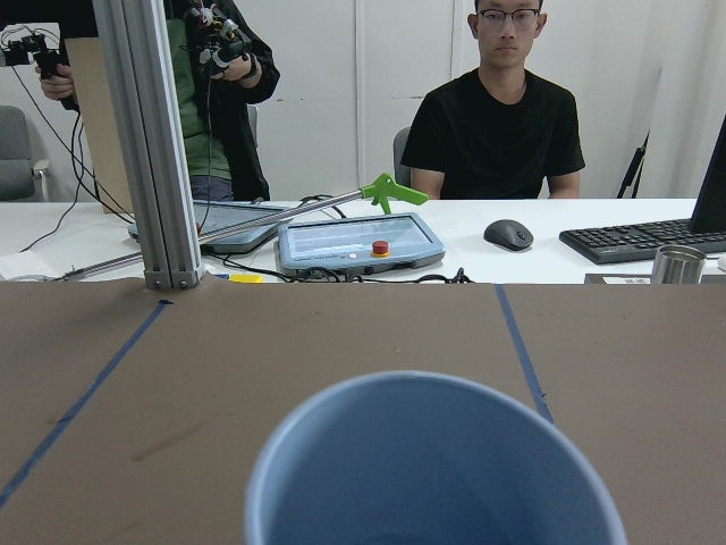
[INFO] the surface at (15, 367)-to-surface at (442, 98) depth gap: 94 centimetres
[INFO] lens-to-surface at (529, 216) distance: 119 centimetres
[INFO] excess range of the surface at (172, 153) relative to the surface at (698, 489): 22 centimetres
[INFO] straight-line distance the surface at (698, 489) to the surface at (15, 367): 59 centimetres
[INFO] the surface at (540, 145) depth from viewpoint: 145 centimetres
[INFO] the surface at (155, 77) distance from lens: 55 centimetres
